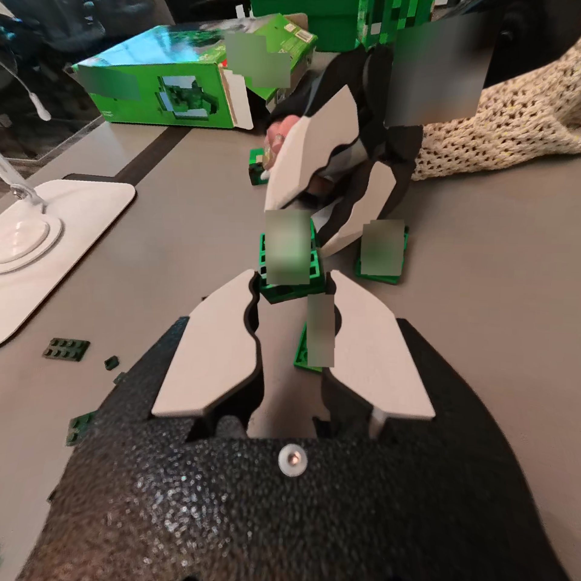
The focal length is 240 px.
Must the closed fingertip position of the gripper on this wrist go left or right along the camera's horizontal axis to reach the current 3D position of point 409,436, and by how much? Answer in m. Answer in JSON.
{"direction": "right", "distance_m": 0.027}

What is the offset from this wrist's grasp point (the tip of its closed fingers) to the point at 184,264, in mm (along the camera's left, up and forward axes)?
(100, 15, 86)

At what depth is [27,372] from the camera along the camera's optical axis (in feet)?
0.61

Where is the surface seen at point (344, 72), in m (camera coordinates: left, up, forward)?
(-0.032, 0.128, 0.143)

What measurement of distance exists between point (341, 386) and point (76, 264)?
29.7 cm

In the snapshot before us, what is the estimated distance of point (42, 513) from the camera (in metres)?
0.14

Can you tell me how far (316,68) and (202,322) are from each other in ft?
1.87

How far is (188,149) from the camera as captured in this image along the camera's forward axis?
0.35m

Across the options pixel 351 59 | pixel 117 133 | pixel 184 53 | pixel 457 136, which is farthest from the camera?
pixel 117 133

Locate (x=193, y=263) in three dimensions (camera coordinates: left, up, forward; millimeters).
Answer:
(91, 25, 229)

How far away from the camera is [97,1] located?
2343 millimetres

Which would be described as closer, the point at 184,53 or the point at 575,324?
the point at 575,324

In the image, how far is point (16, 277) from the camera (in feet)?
0.79

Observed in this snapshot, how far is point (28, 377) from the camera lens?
0.18 metres

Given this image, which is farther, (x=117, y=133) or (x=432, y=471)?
(x=117, y=133)

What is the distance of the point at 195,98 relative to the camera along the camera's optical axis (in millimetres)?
342

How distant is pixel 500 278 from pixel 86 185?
46.4cm

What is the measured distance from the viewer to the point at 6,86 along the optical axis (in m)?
1.92

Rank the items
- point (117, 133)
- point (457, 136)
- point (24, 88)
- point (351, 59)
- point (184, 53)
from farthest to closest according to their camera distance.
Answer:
1. point (24, 88)
2. point (117, 133)
3. point (184, 53)
4. point (457, 136)
5. point (351, 59)

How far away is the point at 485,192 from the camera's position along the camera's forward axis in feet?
0.77

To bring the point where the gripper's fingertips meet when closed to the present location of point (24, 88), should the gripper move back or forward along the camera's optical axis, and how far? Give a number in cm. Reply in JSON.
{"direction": "forward", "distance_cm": 185.3}

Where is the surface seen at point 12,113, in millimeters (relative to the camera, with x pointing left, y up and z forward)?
(2320, 1480, 2033)

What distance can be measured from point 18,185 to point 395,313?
431mm

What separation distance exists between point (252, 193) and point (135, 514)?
0.28 m

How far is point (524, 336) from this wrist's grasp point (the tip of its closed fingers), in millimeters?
158

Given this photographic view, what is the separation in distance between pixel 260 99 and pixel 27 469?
446mm
